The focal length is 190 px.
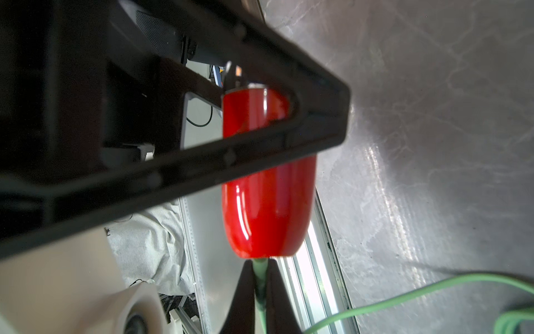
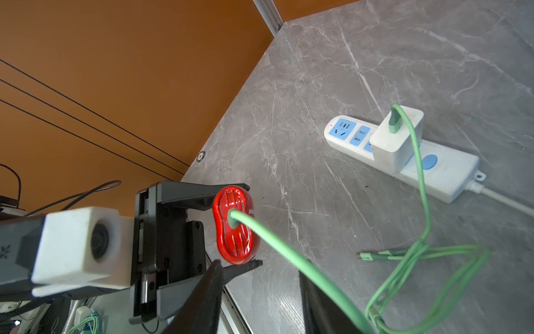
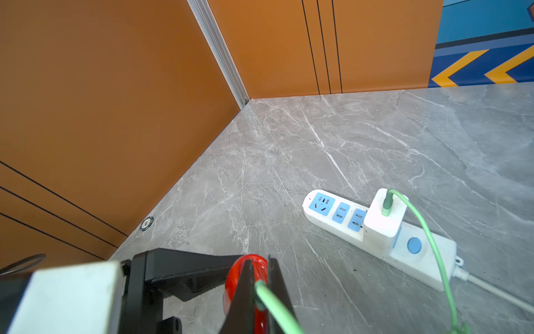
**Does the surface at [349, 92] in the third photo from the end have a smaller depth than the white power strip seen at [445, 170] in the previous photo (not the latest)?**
yes

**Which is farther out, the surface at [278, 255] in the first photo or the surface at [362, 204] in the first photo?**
the surface at [362, 204] in the first photo

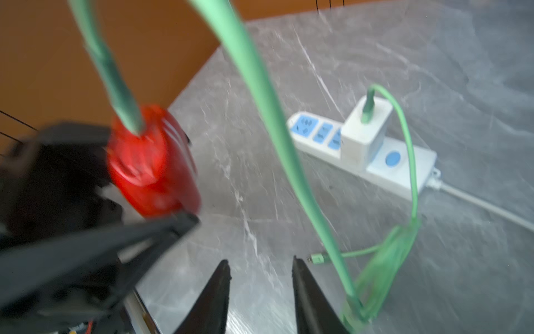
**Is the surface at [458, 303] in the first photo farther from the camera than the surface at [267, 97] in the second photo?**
no

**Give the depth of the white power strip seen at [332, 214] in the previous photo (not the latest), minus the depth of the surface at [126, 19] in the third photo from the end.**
-18.8cm

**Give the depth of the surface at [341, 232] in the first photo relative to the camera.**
~17.3cm

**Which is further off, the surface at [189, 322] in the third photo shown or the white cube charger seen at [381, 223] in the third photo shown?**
the surface at [189, 322] in the third photo shown

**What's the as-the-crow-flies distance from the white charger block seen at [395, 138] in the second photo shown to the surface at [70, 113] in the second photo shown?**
~69.0cm

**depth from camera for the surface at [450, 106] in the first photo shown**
~10.9cm

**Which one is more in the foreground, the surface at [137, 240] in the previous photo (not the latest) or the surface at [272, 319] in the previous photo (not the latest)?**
the surface at [272, 319] in the previous photo (not the latest)

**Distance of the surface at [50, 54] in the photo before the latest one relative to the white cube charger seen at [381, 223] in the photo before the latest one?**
~65.9cm

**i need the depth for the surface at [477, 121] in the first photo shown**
~10.2cm

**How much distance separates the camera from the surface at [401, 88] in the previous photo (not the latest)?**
~48.6cm

